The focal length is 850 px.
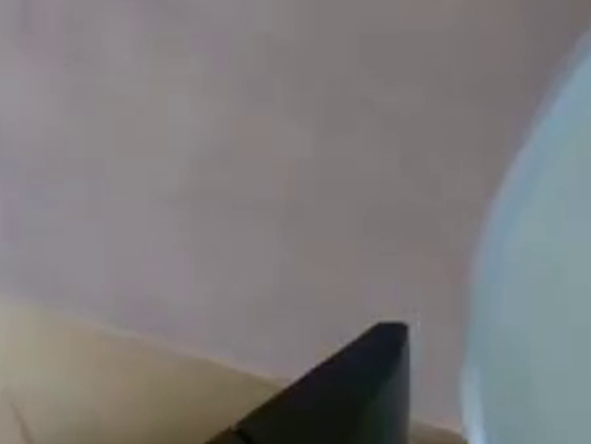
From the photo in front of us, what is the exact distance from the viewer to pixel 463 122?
0.168 meters

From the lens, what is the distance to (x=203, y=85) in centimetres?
17.8

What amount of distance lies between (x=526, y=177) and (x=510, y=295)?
0.074 ft

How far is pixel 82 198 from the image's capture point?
0.654 ft

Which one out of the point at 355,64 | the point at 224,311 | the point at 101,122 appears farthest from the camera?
the point at 224,311

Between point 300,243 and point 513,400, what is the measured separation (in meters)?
0.083

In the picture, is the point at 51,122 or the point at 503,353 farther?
the point at 51,122

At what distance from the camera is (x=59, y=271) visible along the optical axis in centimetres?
21.2

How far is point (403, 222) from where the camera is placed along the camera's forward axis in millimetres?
183

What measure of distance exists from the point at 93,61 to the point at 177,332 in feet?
0.227

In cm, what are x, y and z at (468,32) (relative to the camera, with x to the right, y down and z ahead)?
(3.3, -3.6, 15.8)

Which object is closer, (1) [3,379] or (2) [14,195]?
(2) [14,195]

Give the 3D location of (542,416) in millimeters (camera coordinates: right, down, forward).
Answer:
(37, 29, 124)

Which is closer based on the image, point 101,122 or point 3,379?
point 101,122

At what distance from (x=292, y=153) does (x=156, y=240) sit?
0.041 metres

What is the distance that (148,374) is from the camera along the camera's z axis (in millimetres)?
223

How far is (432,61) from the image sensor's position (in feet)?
0.534

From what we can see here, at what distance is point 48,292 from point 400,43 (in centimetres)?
10.7

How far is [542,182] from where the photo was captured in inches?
3.63

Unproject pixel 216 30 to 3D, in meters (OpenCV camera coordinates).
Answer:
(-0.015, -0.037, 0.170)

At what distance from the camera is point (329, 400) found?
0.082m

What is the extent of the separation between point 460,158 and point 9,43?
0.094 metres

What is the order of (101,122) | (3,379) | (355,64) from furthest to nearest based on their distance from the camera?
(3,379) → (101,122) → (355,64)
